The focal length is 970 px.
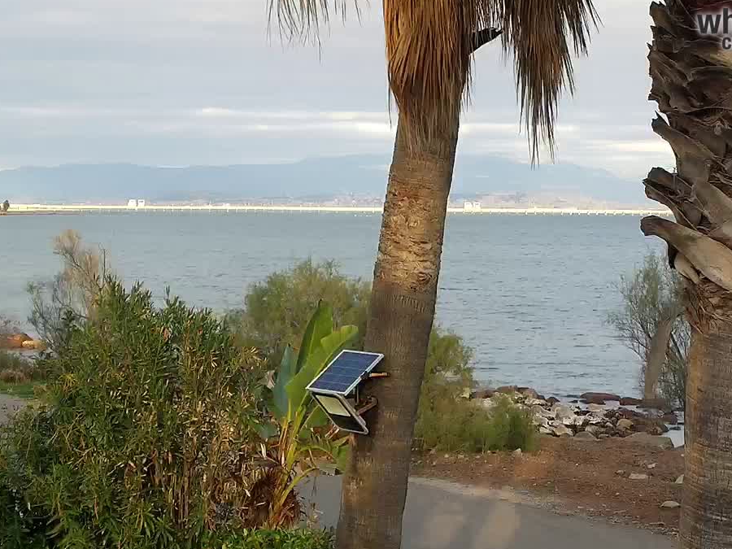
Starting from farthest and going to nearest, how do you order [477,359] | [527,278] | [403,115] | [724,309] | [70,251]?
[527,278]
[477,359]
[70,251]
[403,115]
[724,309]

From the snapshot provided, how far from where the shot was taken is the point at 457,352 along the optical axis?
1337 cm

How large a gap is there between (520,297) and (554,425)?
36661 mm

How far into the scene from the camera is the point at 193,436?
5.36 metres

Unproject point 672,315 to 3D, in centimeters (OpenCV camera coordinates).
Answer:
(567, 77, 1823)

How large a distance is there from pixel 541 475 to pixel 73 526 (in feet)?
22.7

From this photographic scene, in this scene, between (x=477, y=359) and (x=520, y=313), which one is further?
(x=520, y=313)

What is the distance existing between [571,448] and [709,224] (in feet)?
30.3

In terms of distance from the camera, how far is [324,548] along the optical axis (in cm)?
558

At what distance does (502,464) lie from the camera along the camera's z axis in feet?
37.7

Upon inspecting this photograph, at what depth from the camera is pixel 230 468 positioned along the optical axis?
5.60 metres

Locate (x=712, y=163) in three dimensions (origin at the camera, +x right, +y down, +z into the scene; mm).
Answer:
(1280, -412, 3642)

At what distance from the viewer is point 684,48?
3719mm

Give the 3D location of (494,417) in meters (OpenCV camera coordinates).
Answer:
(1.64, 1.83, 12.47)

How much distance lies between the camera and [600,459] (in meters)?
11.7

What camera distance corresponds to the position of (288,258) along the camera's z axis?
68.0 metres

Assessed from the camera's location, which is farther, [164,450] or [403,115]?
[164,450]

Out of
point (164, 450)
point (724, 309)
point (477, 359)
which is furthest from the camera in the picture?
point (477, 359)

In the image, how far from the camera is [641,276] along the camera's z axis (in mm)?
20486

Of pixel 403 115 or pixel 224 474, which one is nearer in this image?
pixel 403 115

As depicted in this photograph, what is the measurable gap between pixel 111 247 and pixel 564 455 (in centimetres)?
7059

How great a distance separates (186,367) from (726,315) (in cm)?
298

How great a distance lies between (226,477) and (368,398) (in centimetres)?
130
